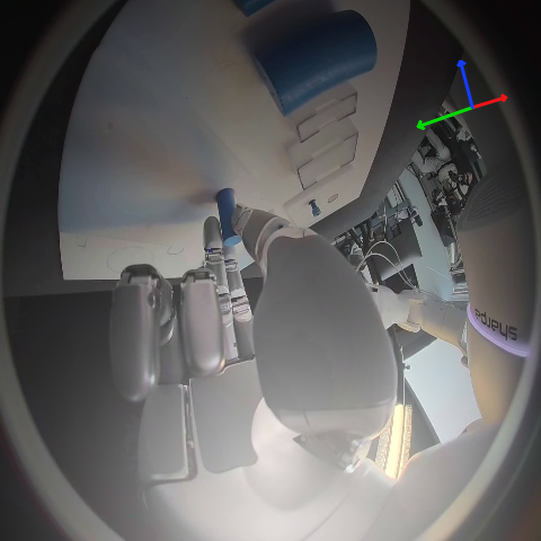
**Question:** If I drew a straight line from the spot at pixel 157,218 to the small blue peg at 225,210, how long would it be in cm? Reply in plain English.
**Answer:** Approximately 7.0cm.

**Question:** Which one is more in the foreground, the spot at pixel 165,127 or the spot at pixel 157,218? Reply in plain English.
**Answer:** The spot at pixel 165,127 is closest.

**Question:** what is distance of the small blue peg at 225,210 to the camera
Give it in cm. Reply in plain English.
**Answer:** The camera is 12.1cm from the small blue peg at 225,210.

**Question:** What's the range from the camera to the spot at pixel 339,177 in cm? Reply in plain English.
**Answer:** Maybe 18.7cm.

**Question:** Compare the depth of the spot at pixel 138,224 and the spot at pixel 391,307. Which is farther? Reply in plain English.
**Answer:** The more distant is the spot at pixel 391,307.

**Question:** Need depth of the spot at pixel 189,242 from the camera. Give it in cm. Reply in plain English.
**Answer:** Looks like 19.0cm.

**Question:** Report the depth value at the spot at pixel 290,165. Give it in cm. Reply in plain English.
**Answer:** The depth is 14.1cm.

